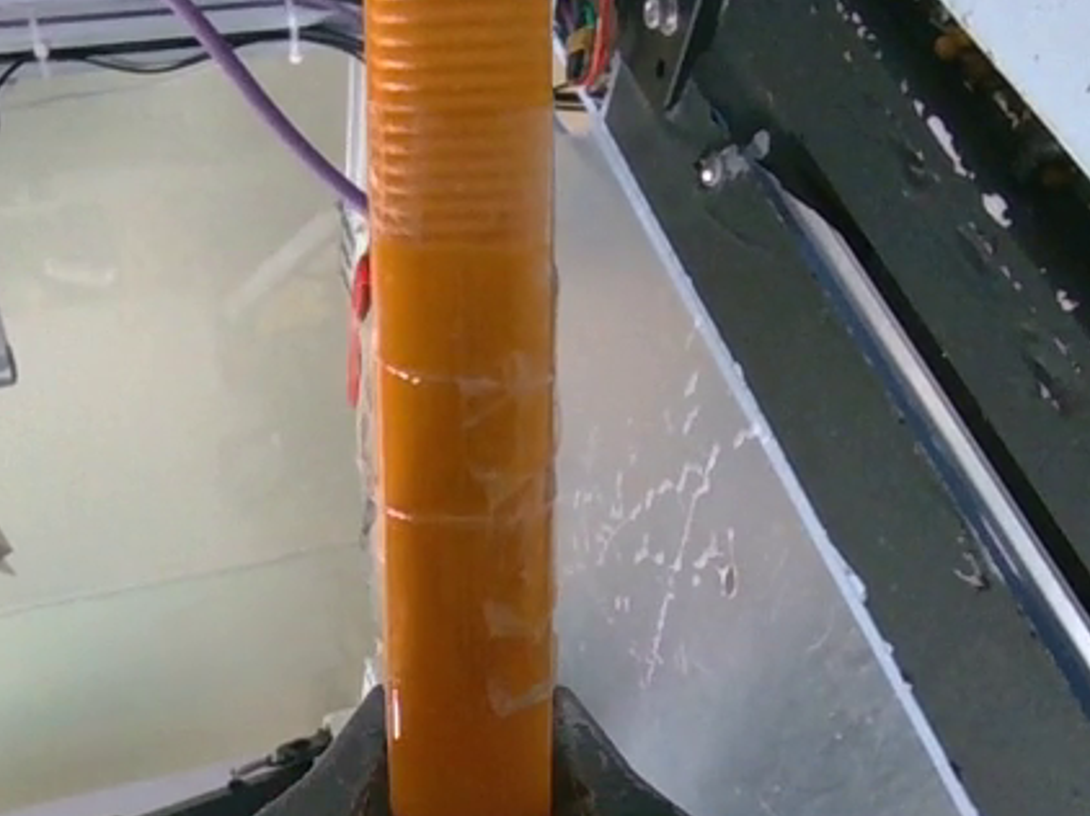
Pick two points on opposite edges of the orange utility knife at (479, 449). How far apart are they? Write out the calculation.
True span ≈ 1.4 cm
Edges: (376, 451), (554, 448)
Apparent span = sqrt((554 - 376)^2 + (451 - 448)^2) = 178 px
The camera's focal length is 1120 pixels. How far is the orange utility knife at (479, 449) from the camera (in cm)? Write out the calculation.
Distance from the camera = focal length * true span / apparent span = 1120 * 1.4 / 178 = 8.8 cm
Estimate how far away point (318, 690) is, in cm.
180.2
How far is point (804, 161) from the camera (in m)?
0.335
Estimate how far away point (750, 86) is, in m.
0.351
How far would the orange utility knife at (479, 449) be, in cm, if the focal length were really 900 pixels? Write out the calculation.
Distance from the camera = focal length * true span / apparent span = 900 * 1.4 / 178 = 7.1 cm
